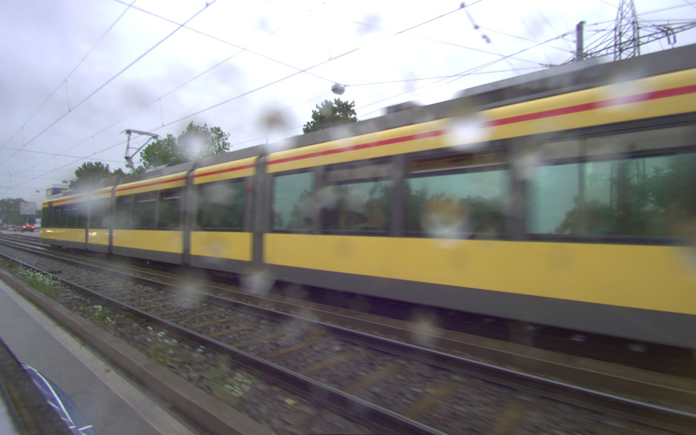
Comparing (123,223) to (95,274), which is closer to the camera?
(95,274)

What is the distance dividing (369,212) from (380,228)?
35 cm

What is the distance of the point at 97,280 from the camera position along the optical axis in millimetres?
10953

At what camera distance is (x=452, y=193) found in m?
5.08

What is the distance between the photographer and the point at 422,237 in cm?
536

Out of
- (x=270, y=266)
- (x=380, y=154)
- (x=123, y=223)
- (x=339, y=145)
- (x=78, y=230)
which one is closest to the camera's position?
(x=380, y=154)

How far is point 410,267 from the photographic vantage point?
5.45m

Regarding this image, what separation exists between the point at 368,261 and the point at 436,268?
120 cm

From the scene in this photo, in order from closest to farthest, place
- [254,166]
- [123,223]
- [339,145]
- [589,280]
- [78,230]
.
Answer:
[589,280]
[339,145]
[254,166]
[123,223]
[78,230]

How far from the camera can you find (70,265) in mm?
14645

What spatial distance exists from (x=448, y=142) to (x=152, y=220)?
34.2 feet

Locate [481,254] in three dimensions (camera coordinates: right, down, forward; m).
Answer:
(1.82, 0.49, 4.75)

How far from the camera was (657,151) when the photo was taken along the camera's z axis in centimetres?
536

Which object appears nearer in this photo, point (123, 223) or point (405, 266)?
point (405, 266)

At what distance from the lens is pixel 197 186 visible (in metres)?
10.0

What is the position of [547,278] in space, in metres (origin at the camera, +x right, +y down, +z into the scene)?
(2.40, 0.71, 4.23)

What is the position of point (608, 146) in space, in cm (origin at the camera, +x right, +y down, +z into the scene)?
(421, -108, 573)

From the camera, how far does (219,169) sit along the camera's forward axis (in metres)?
9.46

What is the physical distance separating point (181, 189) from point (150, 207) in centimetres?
230

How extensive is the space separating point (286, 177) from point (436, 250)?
372 centimetres

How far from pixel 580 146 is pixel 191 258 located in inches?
367

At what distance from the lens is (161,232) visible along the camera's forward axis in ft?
37.1

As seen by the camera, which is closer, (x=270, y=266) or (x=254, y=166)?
(x=270, y=266)
